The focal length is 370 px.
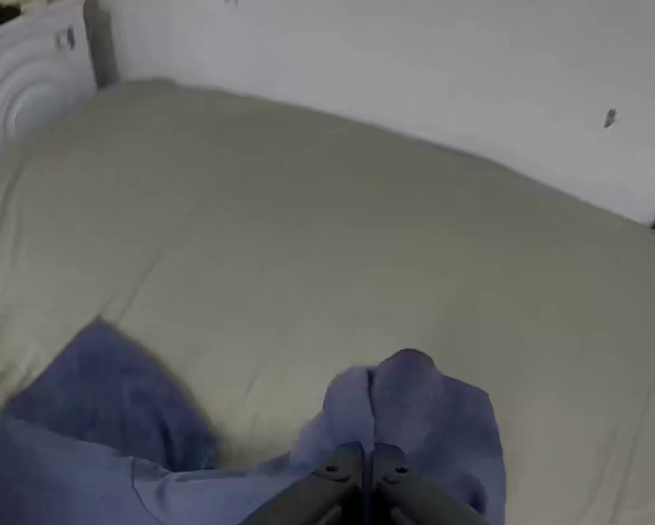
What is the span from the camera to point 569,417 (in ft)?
1.12

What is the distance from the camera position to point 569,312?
17.88 inches

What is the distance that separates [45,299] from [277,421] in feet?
1.27

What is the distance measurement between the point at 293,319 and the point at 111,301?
0.821ft

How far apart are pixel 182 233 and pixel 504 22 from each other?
72.2 centimetres

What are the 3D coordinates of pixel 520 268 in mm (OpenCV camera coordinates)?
(291, 6, 518)

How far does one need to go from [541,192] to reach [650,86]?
0.34m

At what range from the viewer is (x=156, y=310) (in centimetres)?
44.5

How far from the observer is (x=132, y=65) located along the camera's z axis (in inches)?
46.35

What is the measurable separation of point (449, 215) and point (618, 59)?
0.50m

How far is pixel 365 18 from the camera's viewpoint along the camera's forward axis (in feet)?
2.42

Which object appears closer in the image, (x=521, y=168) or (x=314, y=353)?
(x=314, y=353)

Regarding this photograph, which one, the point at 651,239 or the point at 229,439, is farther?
the point at 651,239

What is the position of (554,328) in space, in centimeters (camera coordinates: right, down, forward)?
(30.4, 8.7, 43.5)

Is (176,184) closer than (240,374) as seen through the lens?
No

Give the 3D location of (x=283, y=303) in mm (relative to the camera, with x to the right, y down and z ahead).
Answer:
(-54, 49, 459)

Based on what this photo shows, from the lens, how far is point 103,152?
73.4 cm

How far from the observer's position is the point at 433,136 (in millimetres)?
845

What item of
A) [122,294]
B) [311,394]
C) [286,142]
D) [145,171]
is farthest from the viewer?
[286,142]

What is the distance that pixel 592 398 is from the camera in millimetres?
356

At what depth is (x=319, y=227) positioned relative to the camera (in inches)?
22.17

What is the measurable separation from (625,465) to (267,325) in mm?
456

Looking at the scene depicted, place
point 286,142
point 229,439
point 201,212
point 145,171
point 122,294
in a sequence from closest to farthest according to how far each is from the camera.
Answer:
point 229,439, point 122,294, point 201,212, point 145,171, point 286,142
